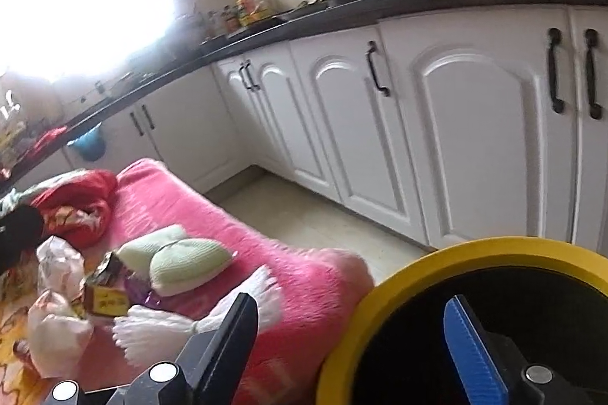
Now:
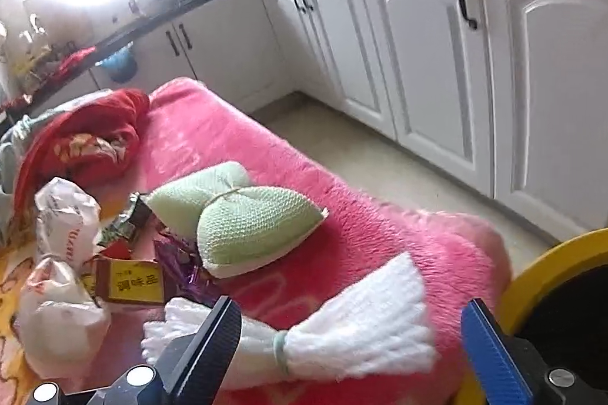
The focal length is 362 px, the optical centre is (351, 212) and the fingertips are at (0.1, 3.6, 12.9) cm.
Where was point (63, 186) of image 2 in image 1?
[56, 243]
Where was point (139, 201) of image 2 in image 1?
[112, 256]
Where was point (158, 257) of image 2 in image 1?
[126, 289]
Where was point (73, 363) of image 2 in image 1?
[68, 361]
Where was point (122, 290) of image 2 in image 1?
[101, 307]
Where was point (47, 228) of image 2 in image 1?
[46, 272]
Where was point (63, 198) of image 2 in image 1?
[56, 251]
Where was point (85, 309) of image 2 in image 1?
[76, 321]
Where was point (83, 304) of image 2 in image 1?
[74, 318]
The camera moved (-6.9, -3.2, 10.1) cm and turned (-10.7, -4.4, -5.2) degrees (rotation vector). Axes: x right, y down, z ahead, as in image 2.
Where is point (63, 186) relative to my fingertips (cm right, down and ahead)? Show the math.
Match in image 1: (56, 243)
Lens distortion: too large to triangulate
Depth by eye ≈ 23.0 cm
Right of the camera ≈ -23.9 cm
Down from the camera ≈ -2.2 cm
Offset = (right, down, depth) - fingertips = (-23.9, -2.2, 23.0) - (0.1, 3.6, 12.9) = (-24.0, -5.8, 10.1) cm
Between the fingers? no
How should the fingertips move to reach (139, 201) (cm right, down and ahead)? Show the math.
Match in image 1: (112, 256)
Lens distortion: too large to triangulate
Depth by eye ≈ 29.7 cm
Right of the camera ≈ -19.8 cm
Down from the camera ≈ -1.1 cm
Offset = (right, down, depth) - fingertips = (-19.8, -1.1, 29.7) - (0.1, 3.6, 12.9) = (-19.9, -4.7, 16.8) cm
Between the fingers? no
